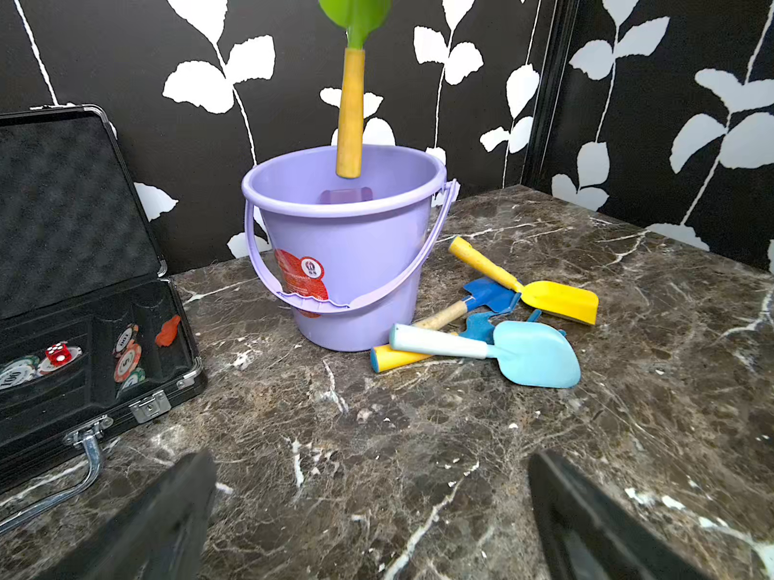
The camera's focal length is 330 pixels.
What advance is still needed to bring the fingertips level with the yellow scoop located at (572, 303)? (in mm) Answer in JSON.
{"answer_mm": 292}
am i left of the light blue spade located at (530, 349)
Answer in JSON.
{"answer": true}
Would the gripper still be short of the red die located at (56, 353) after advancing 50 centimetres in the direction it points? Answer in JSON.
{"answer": false}
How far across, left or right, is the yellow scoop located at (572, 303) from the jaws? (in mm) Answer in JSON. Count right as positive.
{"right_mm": 257}
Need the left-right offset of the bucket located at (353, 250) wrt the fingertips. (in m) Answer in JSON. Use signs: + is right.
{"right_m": -0.014}
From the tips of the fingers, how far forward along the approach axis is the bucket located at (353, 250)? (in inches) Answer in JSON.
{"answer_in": 8.2}
